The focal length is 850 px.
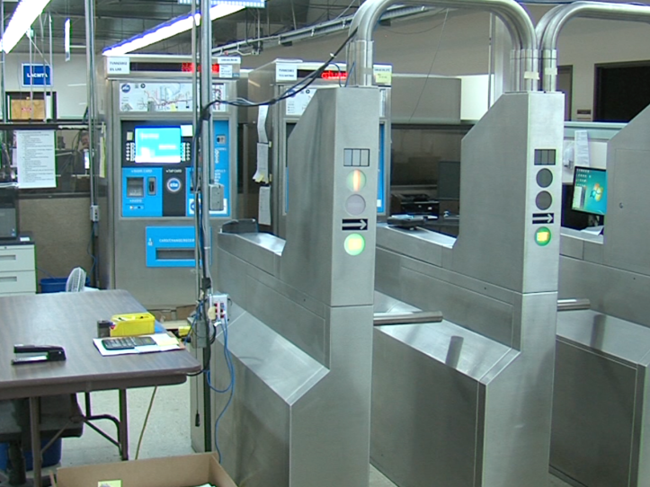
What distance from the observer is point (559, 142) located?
269 centimetres

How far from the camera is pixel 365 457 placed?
2611mm

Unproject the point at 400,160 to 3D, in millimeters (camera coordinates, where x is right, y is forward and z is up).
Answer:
(590, 6628, 650)

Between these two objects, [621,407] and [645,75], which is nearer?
[621,407]

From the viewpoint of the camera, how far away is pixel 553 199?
2725 millimetres

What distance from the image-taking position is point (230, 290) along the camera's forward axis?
3476 mm

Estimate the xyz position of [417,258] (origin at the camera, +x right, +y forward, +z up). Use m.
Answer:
(0.37, 3.38, -0.06)

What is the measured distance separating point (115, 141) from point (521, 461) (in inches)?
150

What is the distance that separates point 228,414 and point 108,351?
65 cm

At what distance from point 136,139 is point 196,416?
2.89 meters

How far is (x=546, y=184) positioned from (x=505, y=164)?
15 centimetres

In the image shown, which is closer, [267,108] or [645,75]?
[267,108]

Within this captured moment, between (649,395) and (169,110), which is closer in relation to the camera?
(649,395)

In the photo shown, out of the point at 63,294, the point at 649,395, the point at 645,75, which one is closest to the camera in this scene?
the point at 649,395

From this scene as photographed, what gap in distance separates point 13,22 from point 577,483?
839cm

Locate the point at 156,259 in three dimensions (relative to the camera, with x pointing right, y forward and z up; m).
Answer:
(-1.17, 5.86, -0.11)

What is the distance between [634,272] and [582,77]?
6.89 m

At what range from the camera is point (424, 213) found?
6399mm

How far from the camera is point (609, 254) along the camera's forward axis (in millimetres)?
3223

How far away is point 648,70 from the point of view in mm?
8866

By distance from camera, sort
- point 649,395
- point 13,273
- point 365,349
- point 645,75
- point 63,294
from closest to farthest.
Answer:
1. point 365,349
2. point 649,395
3. point 63,294
4. point 13,273
5. point 645,75

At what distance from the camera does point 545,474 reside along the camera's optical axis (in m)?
2.88

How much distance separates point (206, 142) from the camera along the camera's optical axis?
2.95m
